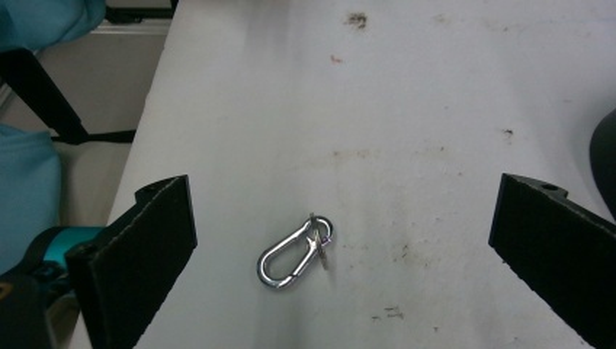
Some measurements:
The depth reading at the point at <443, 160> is 20.3cm.
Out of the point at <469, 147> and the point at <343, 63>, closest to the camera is the point at <469, 147>.
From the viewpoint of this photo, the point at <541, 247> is 7.1cm away.
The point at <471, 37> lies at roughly 26.5cm from the camera.
